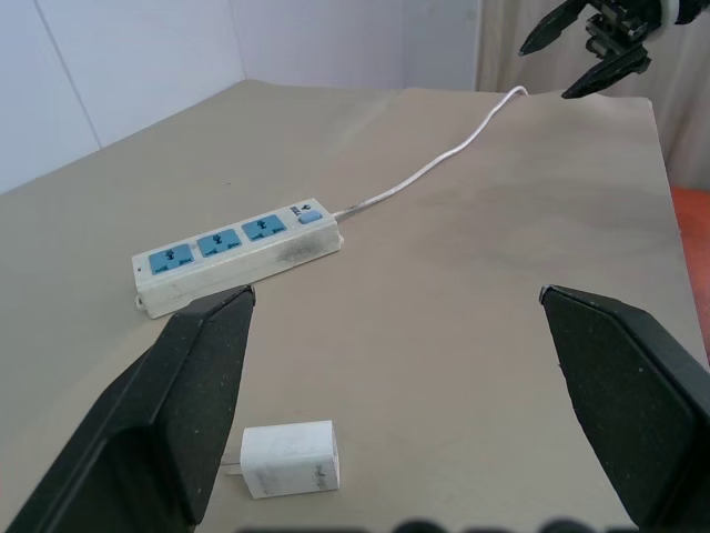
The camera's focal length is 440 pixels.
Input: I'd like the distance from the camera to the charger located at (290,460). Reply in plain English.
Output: The distance between the lens and the charger located at (290,460) is 21.3cm.
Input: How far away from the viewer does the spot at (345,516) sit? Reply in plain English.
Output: The z-distance from the camera to the spot at (345,516) is 22.6cm.
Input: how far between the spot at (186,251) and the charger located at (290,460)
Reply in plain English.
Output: Measured in 3D, the distance from the spot at (186,251) to the charger located at (290,460) is 23.1cm.
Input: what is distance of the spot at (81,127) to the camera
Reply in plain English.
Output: The spot at (81,127) sits 67.8cm from the camera.
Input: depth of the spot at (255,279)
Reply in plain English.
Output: The depth of the spot at (255,279) is 38.9cm.
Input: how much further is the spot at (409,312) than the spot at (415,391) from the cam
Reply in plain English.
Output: The depth gap between the spot at (415,391) and the farther spot at (409,312) is 5.9cm.
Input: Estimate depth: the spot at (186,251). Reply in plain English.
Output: The camera's distance to the spot at (186,251) comes out to 38.1cm.
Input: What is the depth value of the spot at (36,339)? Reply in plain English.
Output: Relative to the camera, the spot at (36,339) sits at a depth of 35.4cm.
